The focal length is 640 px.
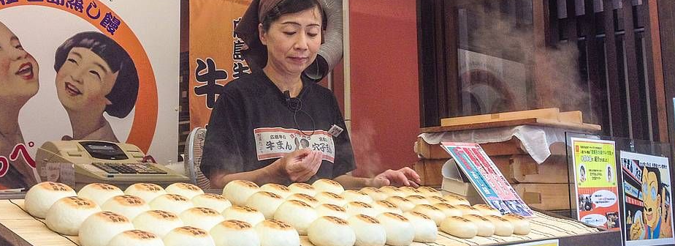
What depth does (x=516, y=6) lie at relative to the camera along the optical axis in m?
4.18

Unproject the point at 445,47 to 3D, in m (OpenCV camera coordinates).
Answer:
(0.73, -0.51, 4.35)

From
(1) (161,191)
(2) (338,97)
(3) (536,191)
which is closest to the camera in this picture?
(1) (161,191)

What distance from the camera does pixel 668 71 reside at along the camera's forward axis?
232 centimetres

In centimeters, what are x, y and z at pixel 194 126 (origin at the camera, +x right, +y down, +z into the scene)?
(-95, 2, 423)

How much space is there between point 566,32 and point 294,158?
2640 mm

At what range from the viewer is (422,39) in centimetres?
436

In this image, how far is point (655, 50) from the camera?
2363 millimetres

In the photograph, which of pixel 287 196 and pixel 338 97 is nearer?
pixel 287 196

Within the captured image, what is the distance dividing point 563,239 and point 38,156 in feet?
9.79

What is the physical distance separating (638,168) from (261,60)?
1.47 m

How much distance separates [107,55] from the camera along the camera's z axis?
402cm

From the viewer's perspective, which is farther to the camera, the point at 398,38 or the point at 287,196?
the point at 398,38

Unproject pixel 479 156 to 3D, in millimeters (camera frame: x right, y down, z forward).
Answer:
(446, 105, 2022)

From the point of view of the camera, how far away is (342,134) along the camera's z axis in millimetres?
2699

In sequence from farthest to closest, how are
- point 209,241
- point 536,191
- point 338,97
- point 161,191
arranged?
1. point 338,97
2. point 536,191
3. point 161,191
4. point 209,241

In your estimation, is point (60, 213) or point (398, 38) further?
point (398, 38)

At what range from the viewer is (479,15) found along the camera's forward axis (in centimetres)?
438

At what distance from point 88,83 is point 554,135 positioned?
279 cm

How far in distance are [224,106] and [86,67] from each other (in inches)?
74.4

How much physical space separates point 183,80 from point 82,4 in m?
0.80

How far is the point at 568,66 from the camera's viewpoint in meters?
3.98

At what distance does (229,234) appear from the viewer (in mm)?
964
